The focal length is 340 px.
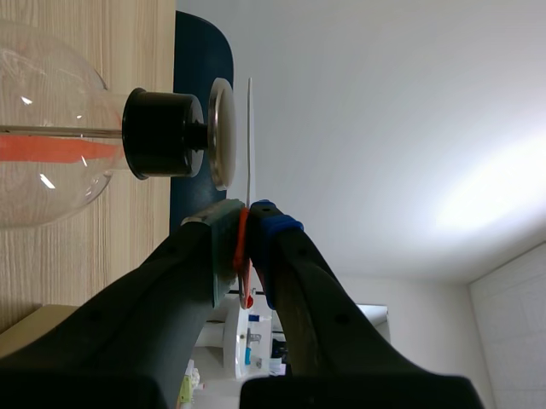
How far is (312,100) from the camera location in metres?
1.162

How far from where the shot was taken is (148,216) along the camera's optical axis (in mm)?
454

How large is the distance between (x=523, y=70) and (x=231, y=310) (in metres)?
1.975

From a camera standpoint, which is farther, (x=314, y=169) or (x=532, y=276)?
(x=532, y=276)

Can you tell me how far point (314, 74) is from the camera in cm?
107.4

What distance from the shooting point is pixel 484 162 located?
1357 mm

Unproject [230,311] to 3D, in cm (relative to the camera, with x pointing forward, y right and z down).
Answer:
(222.5, -31.5, 72.9)

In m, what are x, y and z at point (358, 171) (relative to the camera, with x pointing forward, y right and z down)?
(1.475, 0.356, -0.136)

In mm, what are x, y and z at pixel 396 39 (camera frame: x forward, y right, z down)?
(956, 342, -471)

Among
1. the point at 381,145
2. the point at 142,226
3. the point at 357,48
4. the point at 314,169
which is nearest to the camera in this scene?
the point at 142,226

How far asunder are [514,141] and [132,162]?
58.45 inches

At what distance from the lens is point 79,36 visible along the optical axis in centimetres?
28.6

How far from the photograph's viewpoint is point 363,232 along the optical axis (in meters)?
1.938

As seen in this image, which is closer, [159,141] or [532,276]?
[159,141]

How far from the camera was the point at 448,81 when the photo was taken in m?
1.057

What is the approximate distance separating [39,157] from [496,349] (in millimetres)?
2742

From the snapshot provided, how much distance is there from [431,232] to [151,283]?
2.017 m

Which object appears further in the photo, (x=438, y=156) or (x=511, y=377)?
(x=511, y=377)

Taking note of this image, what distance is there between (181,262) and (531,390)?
256.6cm

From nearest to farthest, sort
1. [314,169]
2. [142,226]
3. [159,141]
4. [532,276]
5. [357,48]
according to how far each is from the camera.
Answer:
1. [159,141]
2. [142,226]
3. [357,48]
4. [314,169]
5. [532,276]

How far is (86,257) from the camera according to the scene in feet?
1.036

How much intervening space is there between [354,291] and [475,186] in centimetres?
132.0

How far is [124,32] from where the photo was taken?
0.362m
